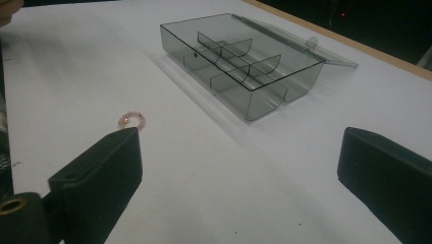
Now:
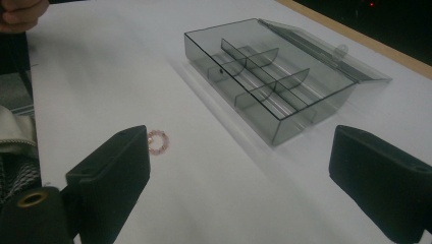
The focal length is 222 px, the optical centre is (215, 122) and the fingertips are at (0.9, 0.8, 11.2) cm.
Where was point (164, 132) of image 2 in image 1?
[141, 113]
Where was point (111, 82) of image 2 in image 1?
[87, 73]
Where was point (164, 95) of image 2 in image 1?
[141, 82]
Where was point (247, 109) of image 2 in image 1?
[223, 92]
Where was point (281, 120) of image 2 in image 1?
[252, 91]
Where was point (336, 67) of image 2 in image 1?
[305, 50]
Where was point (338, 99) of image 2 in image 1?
[308, 78]
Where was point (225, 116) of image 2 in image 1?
[202, 99]
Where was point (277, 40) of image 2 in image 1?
[250, 32]
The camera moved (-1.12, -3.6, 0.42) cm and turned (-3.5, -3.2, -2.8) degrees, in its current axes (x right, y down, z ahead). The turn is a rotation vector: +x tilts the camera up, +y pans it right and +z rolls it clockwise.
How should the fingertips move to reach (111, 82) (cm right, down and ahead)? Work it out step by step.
In image 1: (87, 73)
Lens distortion: small
Without the rotation = (87, 73) rotated by (3.5, 3.2, 2.8) degrees = (104, 54)
Parallax in y = 54 - 82 = -28 px
Pixels from centre = 54 - 122 = -68 px
Depth = (focal length × move down - pixels from centre × move ahead) / parallax = (222 × (-3.6) - (-68) × 0.42) / (-28) = (-799.2 - (-28.56)) / (-28) = -770.64 / (-28) = 27.5 cm
Right of the camera = (x - centre x) × depth / focal length = (111 - 215) × 27.5 / 222 = -12.9 cm
Down from the camera = (y - centre y) × depth / focal length = (82 - 122) × 27.5 / 222 = -5.0 cm
From the fingertips = (right, down, depth) - fingertips = (-12.9, -5.0, 27.5) - (0.9, 0.8, 11.2) = (-13.8, -5.8, 16.3) cm
Between the fingers? no
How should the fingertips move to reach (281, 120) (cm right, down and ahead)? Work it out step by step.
In image 1: (252, 91)
Lens distortion: small
Without the rotation = (252, 91) rotated by (3.5, 3.2, 2.8) degrees = (267, 79)
Parallax in y = 79 - 120 = -41 px
Pixels from centre = 79 - 122 = -43 px
Depth = (focal length × move down - pixels from centre × move ahead) / parallax = (222 × (-3.6) - (-43) × 0.42) / (-41) = (-799.2 - (-18.06)) / (-41) = -781.14 / (-41) = 19.1 cm
Right of the camera = (x - centre x) × depth / focal length = (281 - 215) × 19.1 / 222 = 5.7 cm
Down from the camera = (y - centre y) × depth / focal length = (120 - 122) × 19.1 / 222 = -0.2 cm
From the fingertips = (right, down, depth) - fingertips = (5.7, -0.2, 19.1) - (0.9, 0.8, 11.2) = (4.8, -1.0, 7.9) cm
Between the fingers? no
